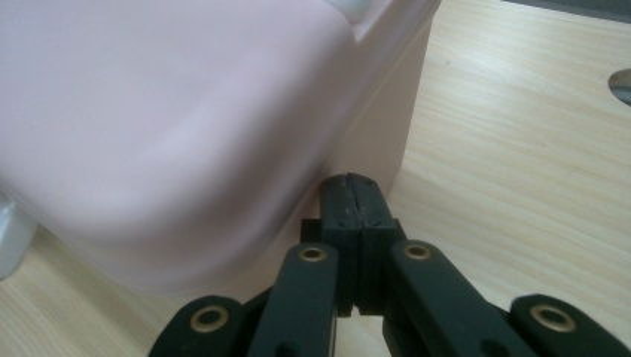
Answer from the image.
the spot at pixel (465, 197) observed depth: 20.9 centimetres
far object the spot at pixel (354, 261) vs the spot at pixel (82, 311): the spot at pixel (82, 311)
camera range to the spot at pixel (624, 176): 20.2 centimetres
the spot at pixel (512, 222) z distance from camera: 19.6 centimetres
